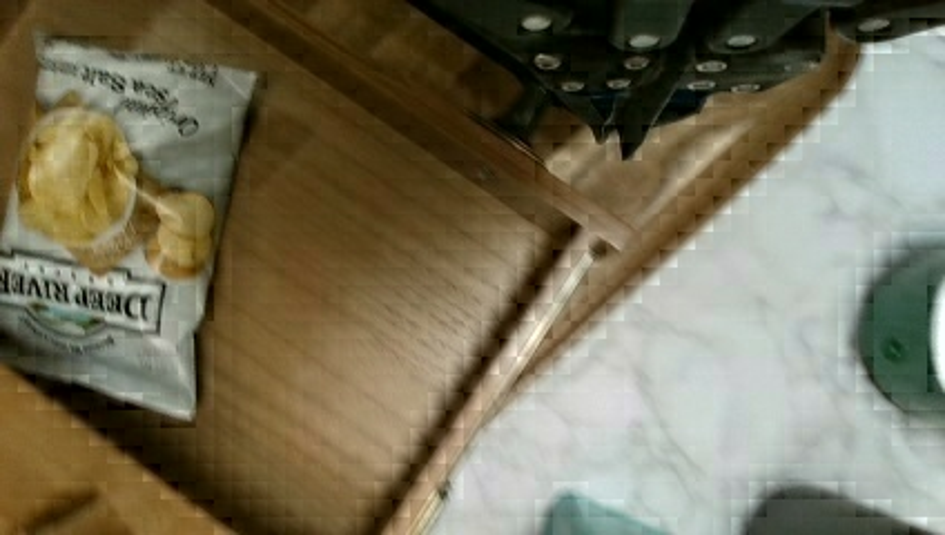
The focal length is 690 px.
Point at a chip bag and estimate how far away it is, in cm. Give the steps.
Pixel: (117, 206)
Opposite edges: (84, 381), (145, 57)
Size in the image = √((145 - 84)² + (381 - 57)²) = 330 px
Real size ≈ 17.1 cm
Distance from the camera = focal length · real size / size in the image = 690 · 17.1 / 330 = 35.8 cm
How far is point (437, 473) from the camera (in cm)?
30.8
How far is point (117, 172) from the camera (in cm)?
35.2
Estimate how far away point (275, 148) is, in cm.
39.3
